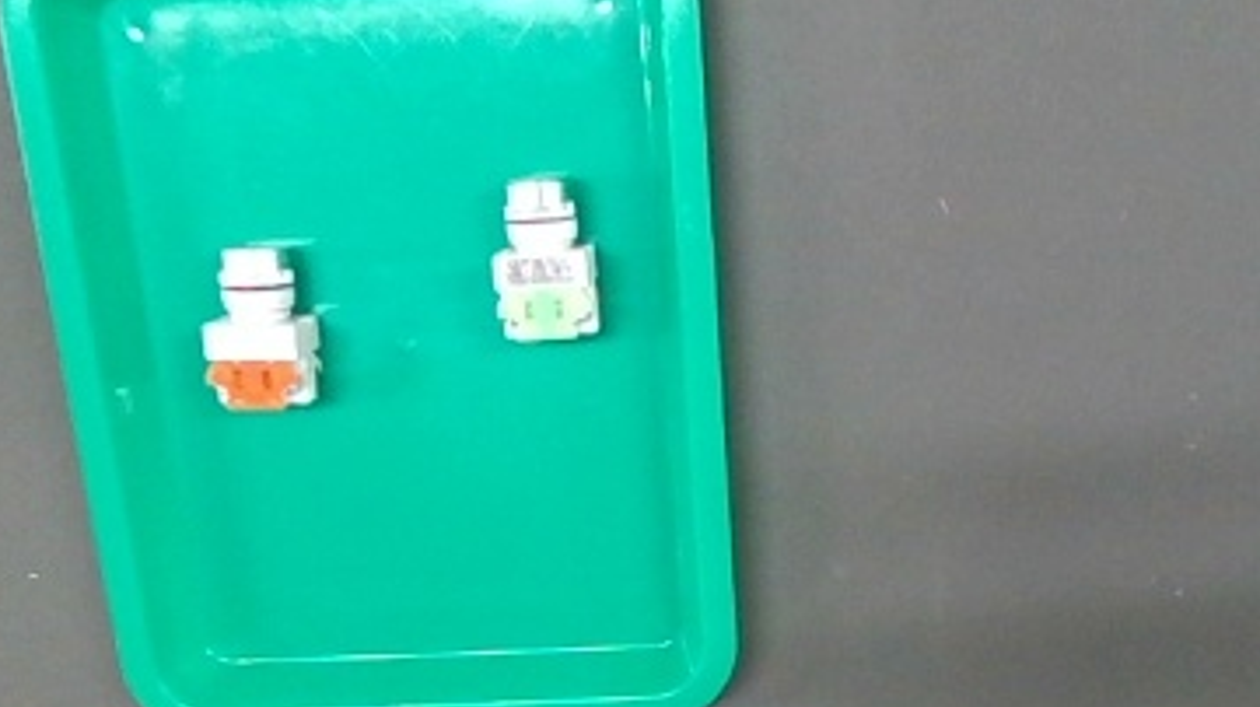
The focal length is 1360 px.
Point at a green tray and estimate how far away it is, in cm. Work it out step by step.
Pixel: (474, 540)
Edges: (62, 339), (716, 300)
Apparent size = sqrt((716 - 62)**2 + (339 - 300)**2) = 655 px
Actual size ~ 26.3 cm
Distance = focal length * actual size / apparent size = 1360 * 26.3 / 655 = 54.6 cm
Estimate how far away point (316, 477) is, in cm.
58.1
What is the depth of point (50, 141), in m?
0.522
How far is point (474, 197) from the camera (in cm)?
54.8
